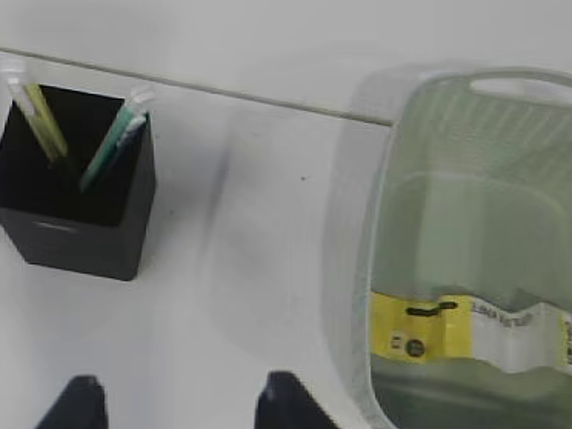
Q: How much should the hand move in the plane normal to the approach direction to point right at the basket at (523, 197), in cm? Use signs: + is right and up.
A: (23, -10)
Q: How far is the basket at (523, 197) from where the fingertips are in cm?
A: 43
